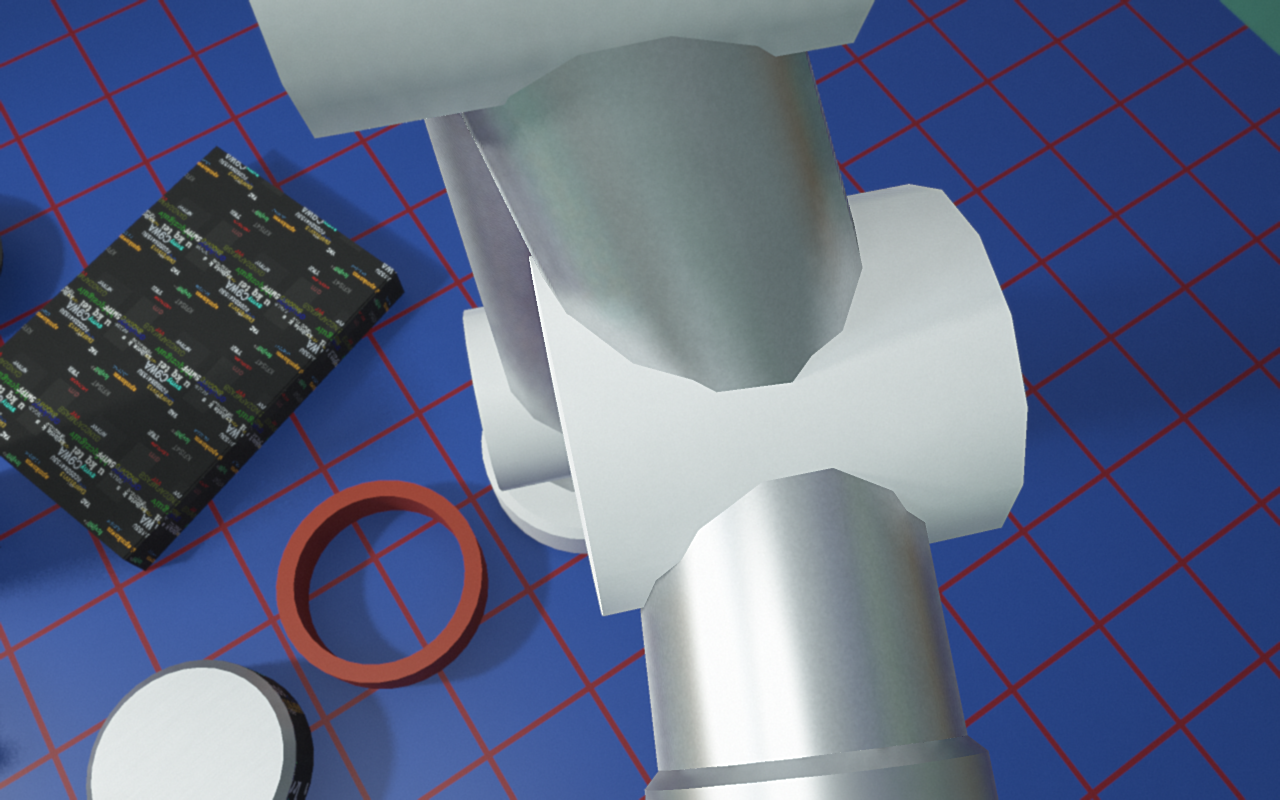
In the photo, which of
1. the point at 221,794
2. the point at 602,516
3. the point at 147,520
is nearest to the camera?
the point at 602,516

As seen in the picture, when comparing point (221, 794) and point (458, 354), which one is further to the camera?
point (458, 354)

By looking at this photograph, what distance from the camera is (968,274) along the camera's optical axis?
188 mm

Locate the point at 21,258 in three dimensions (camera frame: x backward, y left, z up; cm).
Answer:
(-55.6, 32.7, 7.5)

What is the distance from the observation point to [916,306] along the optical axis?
0.608 feet

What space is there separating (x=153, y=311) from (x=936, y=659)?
1.489 ft

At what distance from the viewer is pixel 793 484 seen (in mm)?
183

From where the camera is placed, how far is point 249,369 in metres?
0.51

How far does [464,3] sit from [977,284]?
10.3 cm

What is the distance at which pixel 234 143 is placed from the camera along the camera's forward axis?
0.58 m

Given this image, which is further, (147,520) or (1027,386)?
(1027,386)

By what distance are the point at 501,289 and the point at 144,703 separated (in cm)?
29.0

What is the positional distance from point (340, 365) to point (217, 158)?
0.431 feet

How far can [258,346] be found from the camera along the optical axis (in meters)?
0.51

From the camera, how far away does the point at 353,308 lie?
20.51 inches

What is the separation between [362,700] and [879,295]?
1.199 feet

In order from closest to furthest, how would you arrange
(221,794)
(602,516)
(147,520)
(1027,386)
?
1. (602,516)
2. (221,794)
3. (147,520)
4. (1027,386)

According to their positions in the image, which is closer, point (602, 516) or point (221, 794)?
point (602, 516)

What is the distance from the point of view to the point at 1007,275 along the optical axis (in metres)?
0.56

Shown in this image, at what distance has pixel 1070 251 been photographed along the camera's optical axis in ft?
1.84

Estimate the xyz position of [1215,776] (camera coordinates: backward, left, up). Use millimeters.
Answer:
(-463, -253, -166)

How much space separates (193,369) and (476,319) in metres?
0.19

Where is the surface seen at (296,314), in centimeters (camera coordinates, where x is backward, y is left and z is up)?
(-51.9, 17.0, 4.2)
